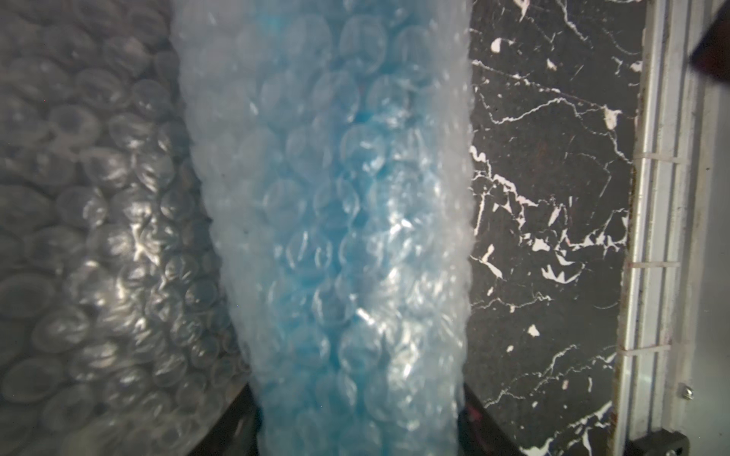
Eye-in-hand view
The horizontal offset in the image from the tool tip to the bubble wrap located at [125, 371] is 7.7 cm to the left.
